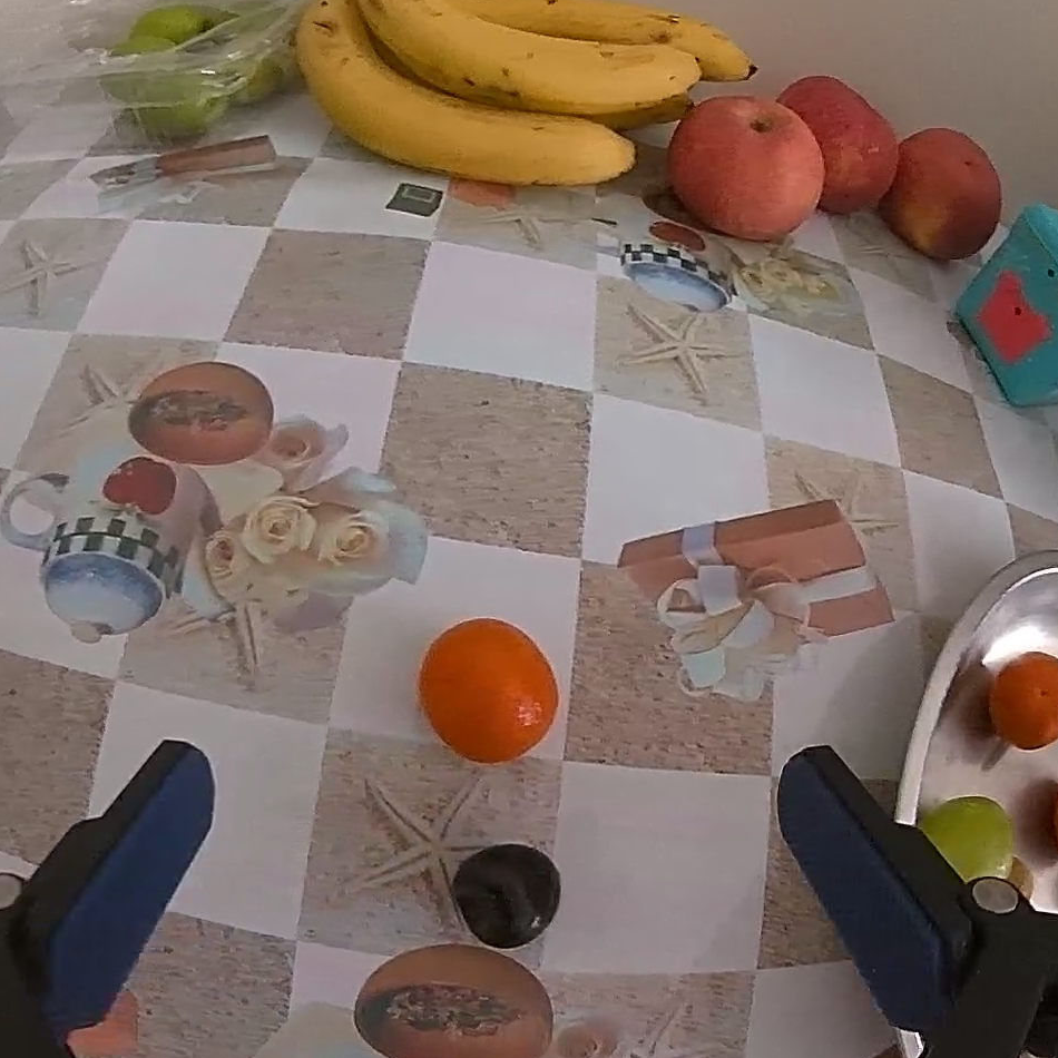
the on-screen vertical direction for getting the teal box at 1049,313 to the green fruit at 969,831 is down
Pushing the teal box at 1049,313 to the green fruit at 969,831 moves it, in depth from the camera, closer
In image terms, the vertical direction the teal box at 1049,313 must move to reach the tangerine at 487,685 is down.
